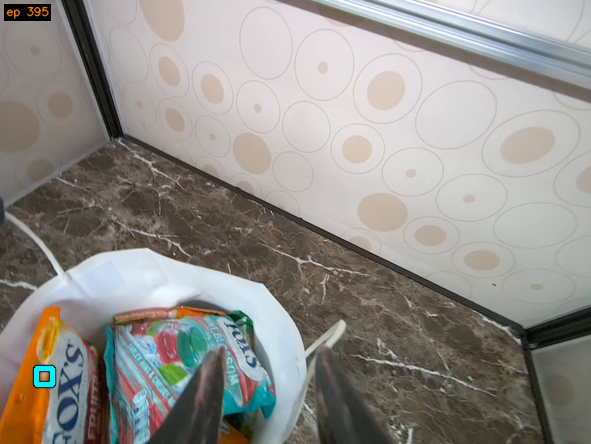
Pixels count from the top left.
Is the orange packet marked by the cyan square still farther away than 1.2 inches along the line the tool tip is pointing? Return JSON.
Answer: {"value": true}
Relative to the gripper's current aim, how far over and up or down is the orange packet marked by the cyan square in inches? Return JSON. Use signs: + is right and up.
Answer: {"right_in": -6.6, "up_in": -3.8}
